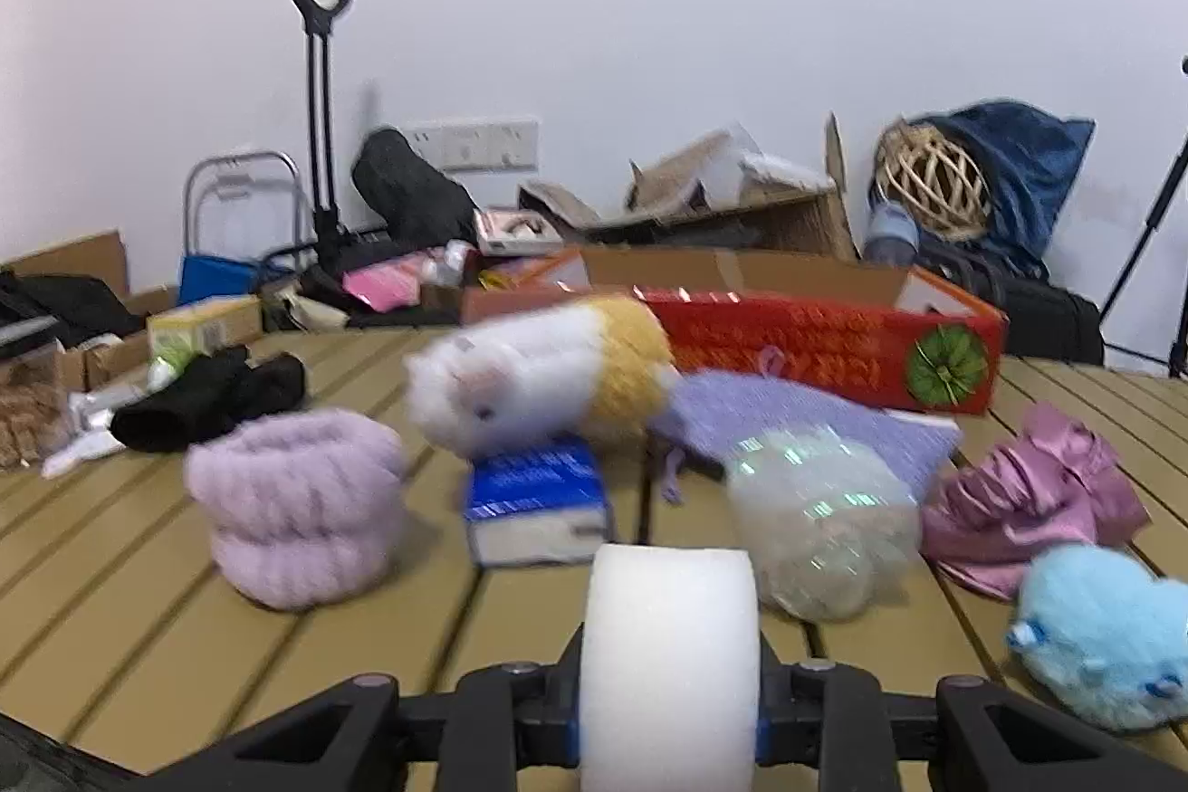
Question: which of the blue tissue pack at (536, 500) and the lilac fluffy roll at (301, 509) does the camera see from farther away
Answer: blue tissue pack

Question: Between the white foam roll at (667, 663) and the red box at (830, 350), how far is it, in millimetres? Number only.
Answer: 349

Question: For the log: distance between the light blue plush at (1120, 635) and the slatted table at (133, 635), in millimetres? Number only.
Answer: 335

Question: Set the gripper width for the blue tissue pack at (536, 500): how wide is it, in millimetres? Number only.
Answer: 54

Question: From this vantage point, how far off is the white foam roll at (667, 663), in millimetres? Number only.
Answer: 104

